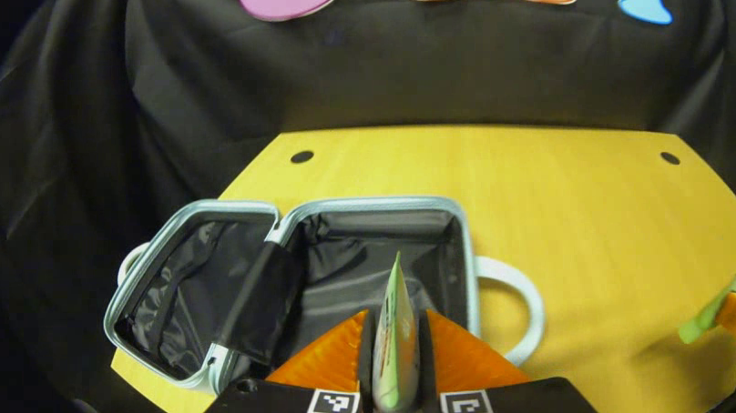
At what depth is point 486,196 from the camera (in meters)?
0.443

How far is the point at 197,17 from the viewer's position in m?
0.487

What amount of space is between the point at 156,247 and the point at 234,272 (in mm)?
173

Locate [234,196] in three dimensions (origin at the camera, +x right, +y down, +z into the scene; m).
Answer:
(-0.294, -0.021, 0.593)

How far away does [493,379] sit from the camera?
7.3 cm

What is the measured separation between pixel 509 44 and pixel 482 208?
0.372 m

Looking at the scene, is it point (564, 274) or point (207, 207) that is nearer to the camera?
point (564, 274)

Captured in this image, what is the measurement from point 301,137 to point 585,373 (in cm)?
80.3

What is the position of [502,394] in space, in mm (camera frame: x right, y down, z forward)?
(35, 61, 59)

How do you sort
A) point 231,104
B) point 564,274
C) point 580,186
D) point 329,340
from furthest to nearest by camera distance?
point 231,104 → point 580,186 → point 564,274 → point 329,340

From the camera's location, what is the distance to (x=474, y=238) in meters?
0.382

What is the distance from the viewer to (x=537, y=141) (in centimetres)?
54.4

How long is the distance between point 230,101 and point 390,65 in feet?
1.477

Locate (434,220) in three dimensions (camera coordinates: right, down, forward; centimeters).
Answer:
(8.1, 2.0, 35.2)

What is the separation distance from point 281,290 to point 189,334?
156 millimetres

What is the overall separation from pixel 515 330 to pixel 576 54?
0.588 m

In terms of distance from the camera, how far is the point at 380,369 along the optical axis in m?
0.086

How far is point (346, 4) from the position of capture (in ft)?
1.427

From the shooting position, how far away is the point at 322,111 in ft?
2.192

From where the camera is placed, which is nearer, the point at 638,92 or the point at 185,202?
the point at 638,92

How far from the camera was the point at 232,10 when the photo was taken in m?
0.471

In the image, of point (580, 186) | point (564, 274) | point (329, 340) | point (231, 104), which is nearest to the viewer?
point (329, 340)

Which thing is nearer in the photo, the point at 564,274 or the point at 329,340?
the point at 329,340
